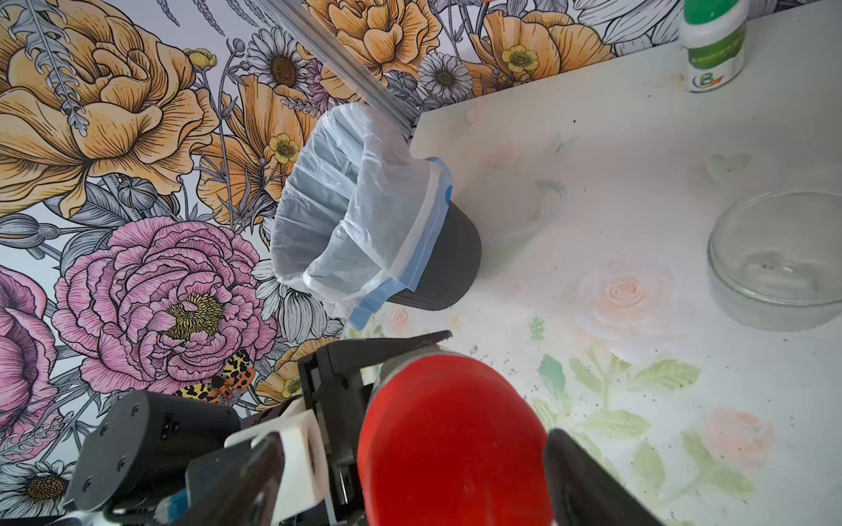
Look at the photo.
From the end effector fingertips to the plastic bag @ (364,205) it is 238 millimeters.
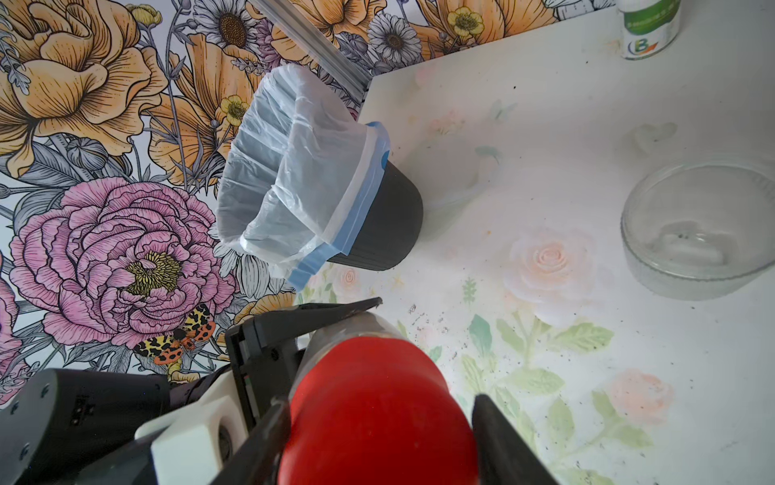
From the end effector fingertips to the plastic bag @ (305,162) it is 242 millimeters.
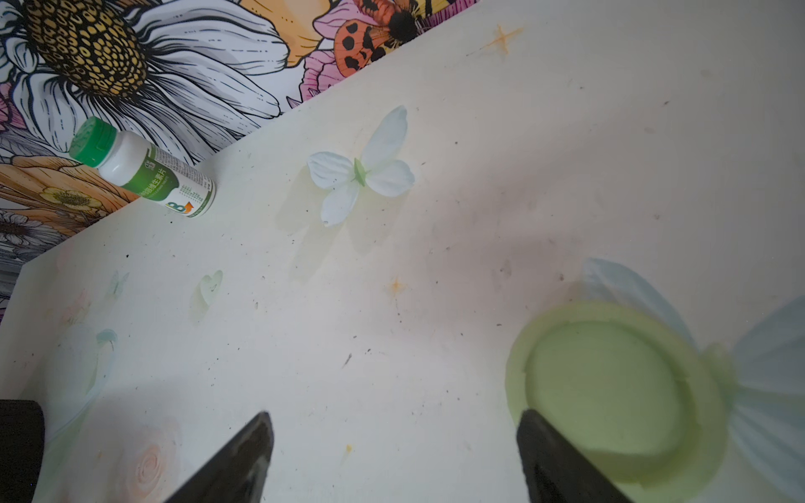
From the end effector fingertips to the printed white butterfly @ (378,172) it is 188 millimeters.
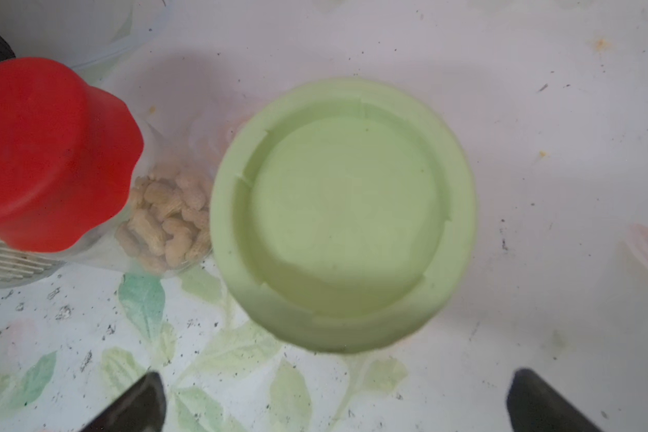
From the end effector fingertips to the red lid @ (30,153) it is 129 millimeters.
